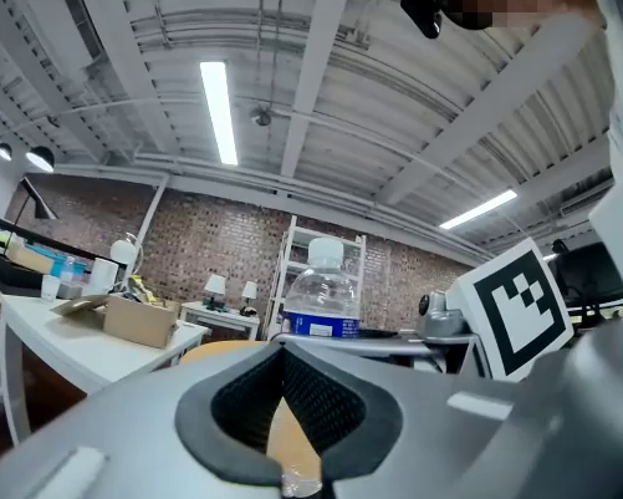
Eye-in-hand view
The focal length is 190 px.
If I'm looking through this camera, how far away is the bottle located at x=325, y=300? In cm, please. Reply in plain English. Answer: The depth is 13 centimeters.
